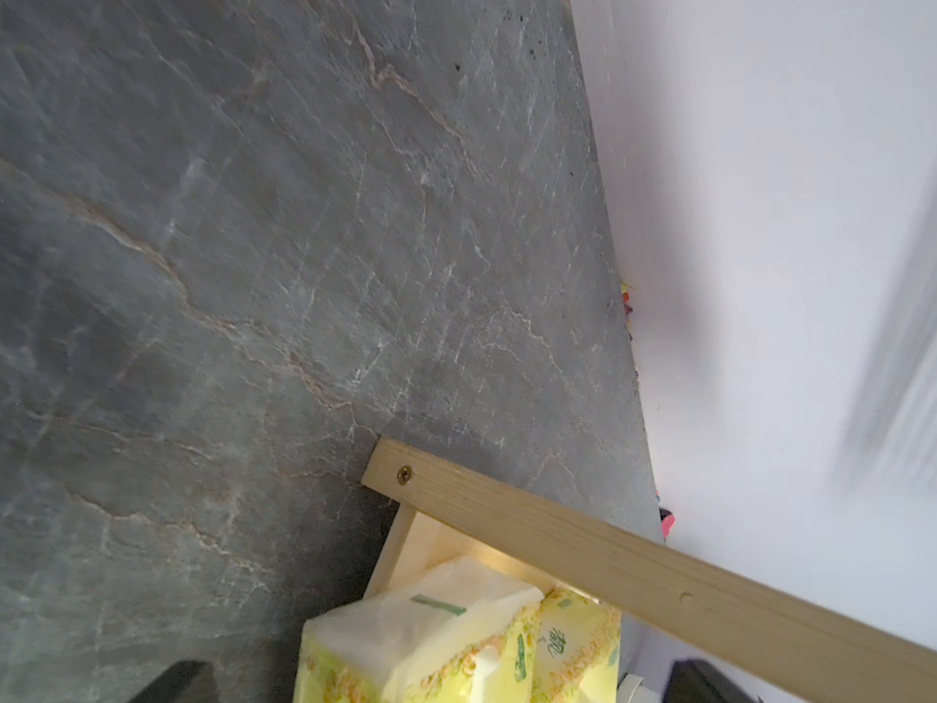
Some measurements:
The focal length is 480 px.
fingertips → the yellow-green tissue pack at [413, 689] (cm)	3.8
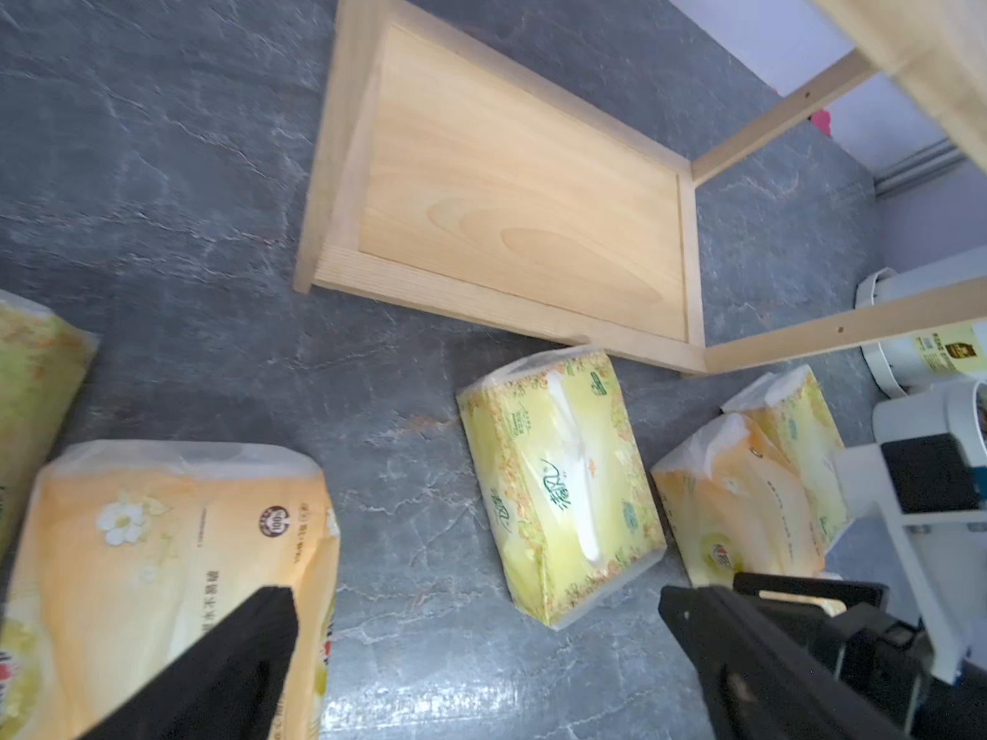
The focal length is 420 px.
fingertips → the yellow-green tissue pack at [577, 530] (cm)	15.0
